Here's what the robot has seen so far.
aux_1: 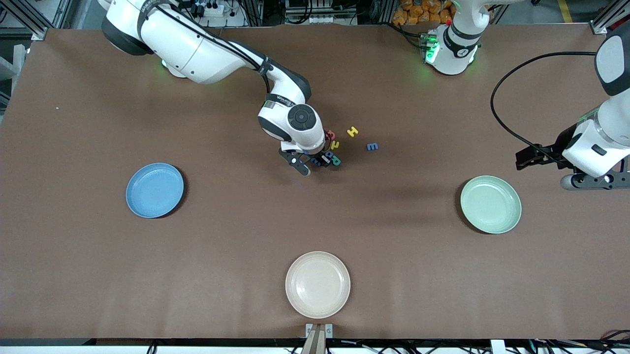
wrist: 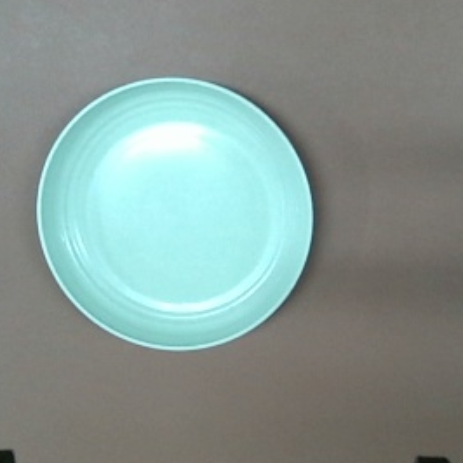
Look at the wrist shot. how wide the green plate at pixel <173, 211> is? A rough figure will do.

about 20 centimeters

